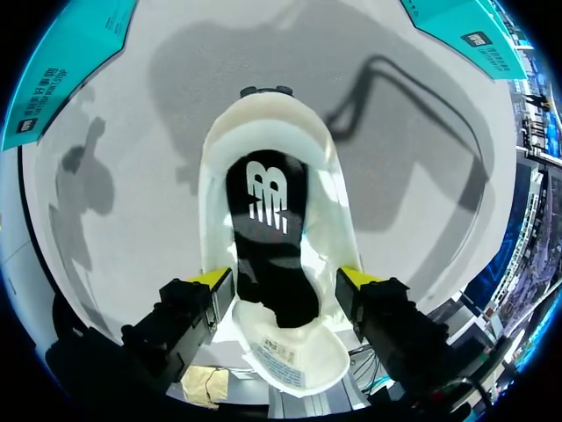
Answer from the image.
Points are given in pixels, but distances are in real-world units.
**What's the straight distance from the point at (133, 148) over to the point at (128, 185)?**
4.5 cm.

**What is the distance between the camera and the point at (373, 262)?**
22.1 cm.

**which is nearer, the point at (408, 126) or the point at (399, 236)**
The point at (408, 126).

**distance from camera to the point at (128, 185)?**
16.0 cm.

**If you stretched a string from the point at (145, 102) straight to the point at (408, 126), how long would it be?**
30.1 cm.

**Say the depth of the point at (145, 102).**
13.7 cm.

